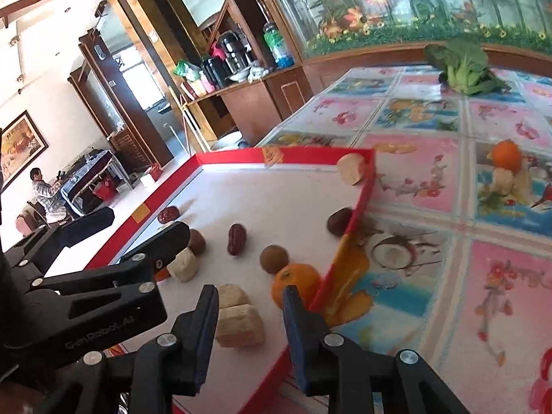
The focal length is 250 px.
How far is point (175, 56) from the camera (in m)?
1.66
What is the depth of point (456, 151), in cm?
19.4
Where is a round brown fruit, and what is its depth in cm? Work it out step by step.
Location: (274, 257)
Edge pixels: (262, 267), (285, 249)
Size in pixels = √((285 - 262)² + (267 - 249)²) = 29 px
True size ≈ 2.1 cm
Distance from the camera = focal length × true size / size in pixels = 250 × 2.1 / 29 = 18.1 cm
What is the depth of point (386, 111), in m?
0.32
